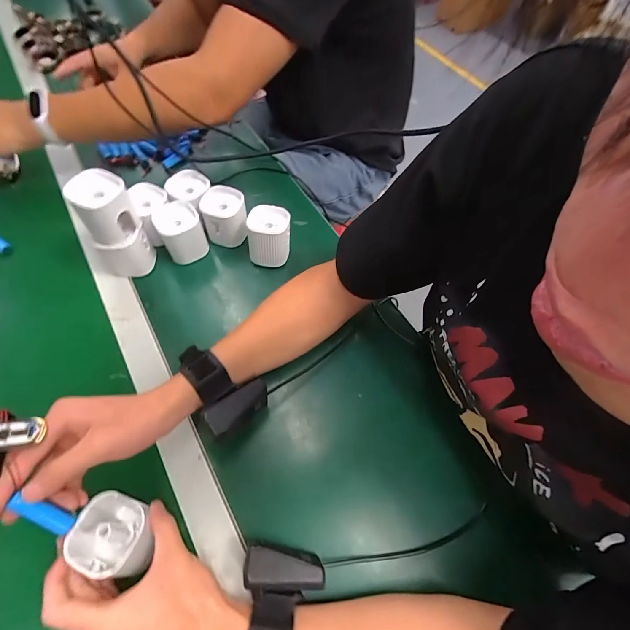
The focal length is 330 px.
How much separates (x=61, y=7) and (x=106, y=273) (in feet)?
5.842

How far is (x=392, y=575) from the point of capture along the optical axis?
12.33 inches

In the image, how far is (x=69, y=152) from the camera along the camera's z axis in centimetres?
53.5

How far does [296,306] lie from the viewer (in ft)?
1.233

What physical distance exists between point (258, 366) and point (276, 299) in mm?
78

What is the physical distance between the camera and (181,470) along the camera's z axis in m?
0.362

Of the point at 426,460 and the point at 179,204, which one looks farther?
the point at 179,204

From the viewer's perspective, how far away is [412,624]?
267 mm

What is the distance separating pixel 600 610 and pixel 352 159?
0.774 meters

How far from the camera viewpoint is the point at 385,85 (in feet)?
2.309

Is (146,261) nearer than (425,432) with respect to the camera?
No

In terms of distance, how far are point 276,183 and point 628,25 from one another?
1.542 ft

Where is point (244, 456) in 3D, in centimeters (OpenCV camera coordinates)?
(-7.9, 16.0, 37.7)

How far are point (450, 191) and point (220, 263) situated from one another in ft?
1.140

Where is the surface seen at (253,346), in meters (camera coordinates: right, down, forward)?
(-0.068, 0.035, 0.366)

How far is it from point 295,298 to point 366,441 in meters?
0.189

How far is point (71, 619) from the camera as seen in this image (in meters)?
0.240

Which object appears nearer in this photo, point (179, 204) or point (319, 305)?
point (319, 305)

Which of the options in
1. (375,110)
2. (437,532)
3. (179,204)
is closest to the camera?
(437,532)

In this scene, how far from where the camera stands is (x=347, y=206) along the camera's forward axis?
81.6cm

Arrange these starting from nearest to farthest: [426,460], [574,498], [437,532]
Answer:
[574,498], [437,532], [426,460]

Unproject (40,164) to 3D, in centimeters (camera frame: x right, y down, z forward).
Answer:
(-47.4, -26.0, 57.5)

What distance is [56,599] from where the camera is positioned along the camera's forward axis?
24.6cm
